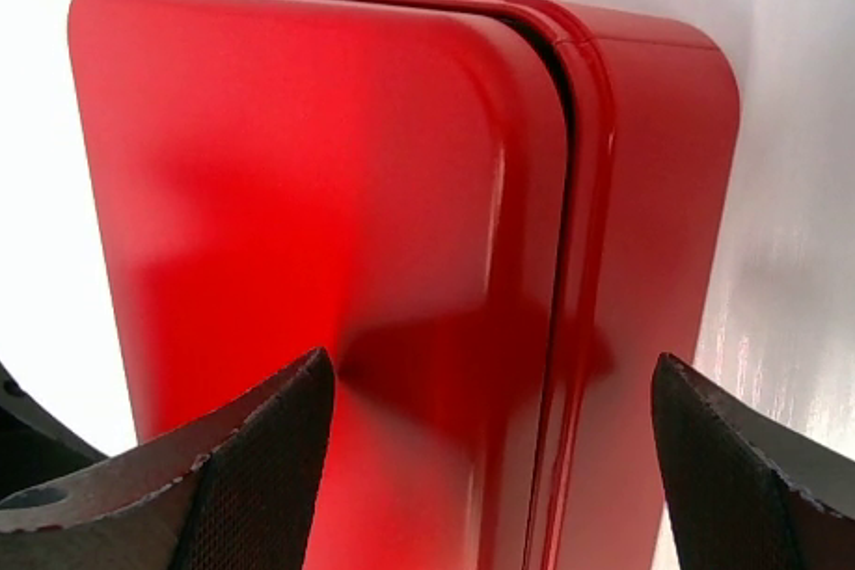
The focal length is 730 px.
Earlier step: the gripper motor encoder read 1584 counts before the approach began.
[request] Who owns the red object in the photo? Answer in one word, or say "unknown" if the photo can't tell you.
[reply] Unknown
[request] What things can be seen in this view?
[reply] A shiny red box-like object with rounded corners, dark gripper fingers at the lower edges, and a pale surface are in view.
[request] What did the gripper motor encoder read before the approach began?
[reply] The gripper motor encoder read 1584 counts.
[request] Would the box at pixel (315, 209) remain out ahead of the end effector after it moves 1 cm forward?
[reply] yes
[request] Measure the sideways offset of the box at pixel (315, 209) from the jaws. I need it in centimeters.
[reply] 3.4 cm left
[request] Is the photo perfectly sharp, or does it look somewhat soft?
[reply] The photo looks somewhat soft, with little fine detail.
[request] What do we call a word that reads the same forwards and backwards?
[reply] A word that reads the same forwards and backwards is called a palindrome.
